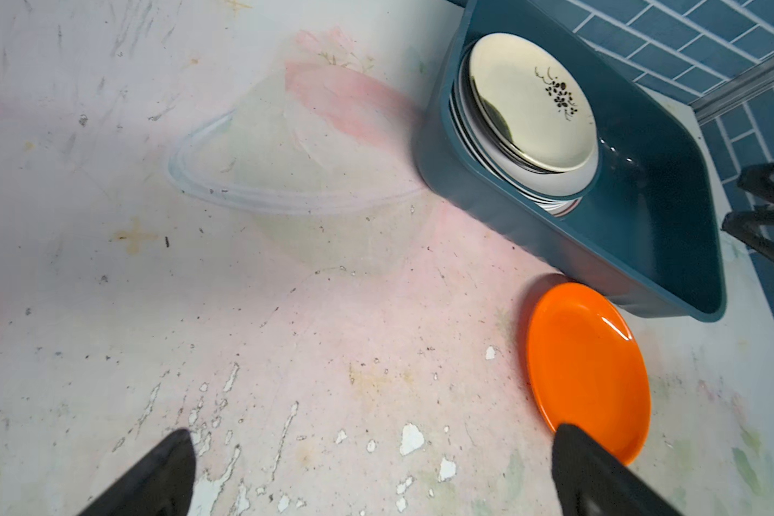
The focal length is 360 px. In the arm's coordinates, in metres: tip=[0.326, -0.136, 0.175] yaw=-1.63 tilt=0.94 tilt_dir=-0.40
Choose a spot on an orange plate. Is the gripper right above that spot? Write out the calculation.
Orange plate: at (587, 369)
Going straight down, the gripper lands at: (257, 417)
Error right in the picture ≈ 0.304 m
Error up in the picture ≈ 0.033 m
Picture right, in the arm's axes = (cos(yaw), sin(yaw)) = (cos(-1.63), sin(-1.63)) = (-0.059, -0.998)
Picture up, in the arm's axes = (-sin(yaw), cos(yaw)) = (0.998, -0.059)
Move = error right × picture right + error up × picture up = 0.304 × (-0.059, -0.998) + 0.033 × (0.998, -0.059) = (0.015, -0.305) m
New position = tip + move = (0.326, -0.136) + (0.015, -0.305) = (0.341, -0.441) m
Length of the move = √(0.015² + (-0.305)²) = 0.305 m
Lined up (within 0.02 m)? 0.305 ≥ 0.02, so no
